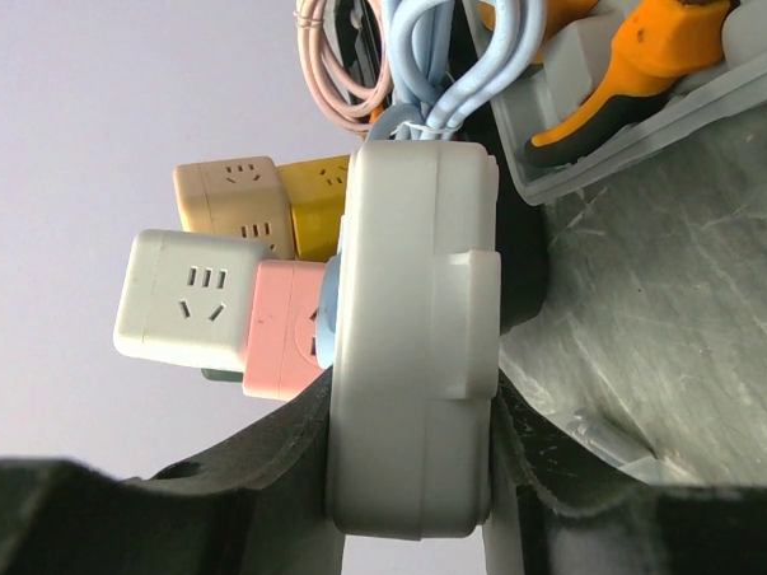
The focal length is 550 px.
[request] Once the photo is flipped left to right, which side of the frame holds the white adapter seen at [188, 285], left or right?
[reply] right
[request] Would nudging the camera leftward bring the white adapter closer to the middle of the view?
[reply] yes
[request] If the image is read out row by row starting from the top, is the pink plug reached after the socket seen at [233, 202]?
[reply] yes
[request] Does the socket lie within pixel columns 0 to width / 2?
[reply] yes
